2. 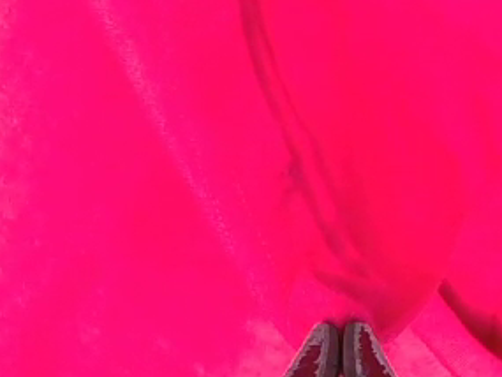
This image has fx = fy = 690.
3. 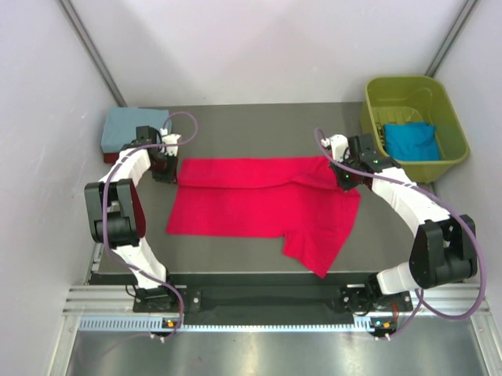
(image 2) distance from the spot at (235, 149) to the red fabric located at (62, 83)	2.3 inches
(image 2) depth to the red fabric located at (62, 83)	9.1 inches
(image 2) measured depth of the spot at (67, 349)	9.8 inches
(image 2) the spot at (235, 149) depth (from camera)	8.7 inches
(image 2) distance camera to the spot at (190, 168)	8.7 inches
